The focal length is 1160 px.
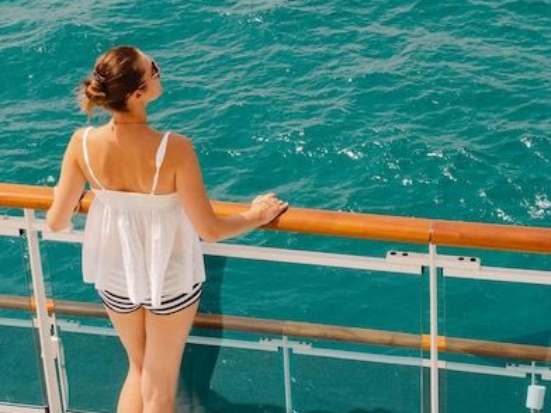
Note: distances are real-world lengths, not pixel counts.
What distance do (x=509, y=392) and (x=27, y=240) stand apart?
5.86 feet

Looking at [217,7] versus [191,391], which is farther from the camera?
[217,7]

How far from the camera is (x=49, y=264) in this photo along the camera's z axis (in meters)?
4.28

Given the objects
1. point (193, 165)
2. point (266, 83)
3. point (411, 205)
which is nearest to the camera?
point (193, 165)

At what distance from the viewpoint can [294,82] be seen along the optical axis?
2191 cm

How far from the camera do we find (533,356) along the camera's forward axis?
153 inches

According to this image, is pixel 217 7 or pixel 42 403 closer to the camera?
pixel 42 403

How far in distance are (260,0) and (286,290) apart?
21.2m

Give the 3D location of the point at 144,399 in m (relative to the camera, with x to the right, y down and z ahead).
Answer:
(-0.44, 0.65, 3.85)

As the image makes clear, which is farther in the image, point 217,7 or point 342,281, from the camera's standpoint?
point 217,7

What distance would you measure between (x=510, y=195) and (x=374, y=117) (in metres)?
3.33

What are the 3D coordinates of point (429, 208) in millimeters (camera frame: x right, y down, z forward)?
(2447, 34, 18527)

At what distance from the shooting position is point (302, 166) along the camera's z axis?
19.8 metres

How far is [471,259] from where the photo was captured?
3797 millimetres

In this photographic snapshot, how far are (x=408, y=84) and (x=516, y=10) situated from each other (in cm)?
375

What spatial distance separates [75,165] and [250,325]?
35.8 inches

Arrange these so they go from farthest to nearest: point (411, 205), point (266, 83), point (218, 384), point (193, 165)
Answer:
point (266, 83)
point (411, 205)
point (218, 384)
point (193, 165)

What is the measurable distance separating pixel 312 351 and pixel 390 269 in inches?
17.8

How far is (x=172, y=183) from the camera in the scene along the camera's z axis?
353cm

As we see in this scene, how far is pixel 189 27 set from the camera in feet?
78.8

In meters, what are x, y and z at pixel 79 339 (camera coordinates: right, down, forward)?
(-0.74, 0.50, 4.31)

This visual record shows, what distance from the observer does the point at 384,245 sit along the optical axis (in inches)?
708

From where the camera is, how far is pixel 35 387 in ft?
14.6
